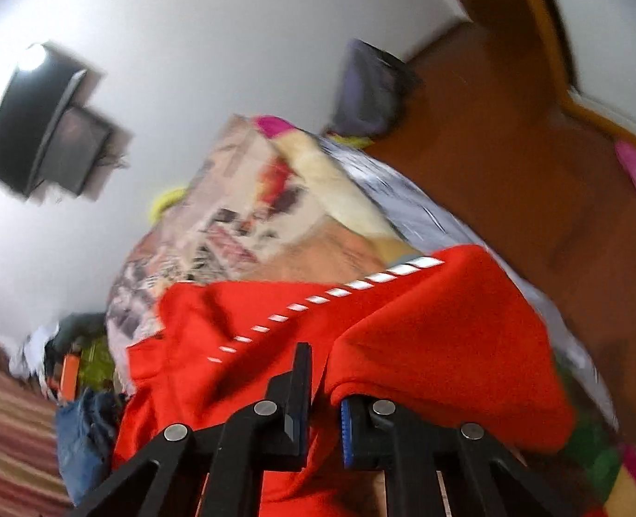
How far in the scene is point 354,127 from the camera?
1.221 m

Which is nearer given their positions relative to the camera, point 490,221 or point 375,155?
point 490,221

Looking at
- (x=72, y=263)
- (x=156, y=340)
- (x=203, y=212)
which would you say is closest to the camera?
(x=156, y=340)

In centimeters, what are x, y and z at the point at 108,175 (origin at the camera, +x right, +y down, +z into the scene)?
(-104.5, -44.6, 111.6)

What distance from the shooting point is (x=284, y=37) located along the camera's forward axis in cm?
108.6

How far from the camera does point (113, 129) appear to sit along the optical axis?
39.58 inches

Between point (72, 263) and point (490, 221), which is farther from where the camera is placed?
point (72, 263)

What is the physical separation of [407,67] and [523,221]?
3.792 ft

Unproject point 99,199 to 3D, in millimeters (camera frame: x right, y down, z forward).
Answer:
(-1136, -336, 1156)

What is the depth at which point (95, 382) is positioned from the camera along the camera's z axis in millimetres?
1186

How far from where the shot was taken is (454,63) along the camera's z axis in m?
1.133

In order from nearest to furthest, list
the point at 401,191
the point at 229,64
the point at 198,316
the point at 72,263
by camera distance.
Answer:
the point at 198,316 → the point at 401,191 → the point at 229,64 → the point at 72,263

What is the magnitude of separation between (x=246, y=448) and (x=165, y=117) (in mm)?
1455

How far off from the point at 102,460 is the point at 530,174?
1218 millimetres

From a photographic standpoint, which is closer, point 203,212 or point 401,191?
point 401,191

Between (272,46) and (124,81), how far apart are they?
71.4cm

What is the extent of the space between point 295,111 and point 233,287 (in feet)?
4.347

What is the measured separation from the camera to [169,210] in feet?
2.404

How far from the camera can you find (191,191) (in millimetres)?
669

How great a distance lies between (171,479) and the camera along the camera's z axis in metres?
0.045

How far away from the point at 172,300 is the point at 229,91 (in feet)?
3.942

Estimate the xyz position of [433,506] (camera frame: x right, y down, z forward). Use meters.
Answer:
(0.024, 0.050, 0.039)

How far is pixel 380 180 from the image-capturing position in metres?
0.540
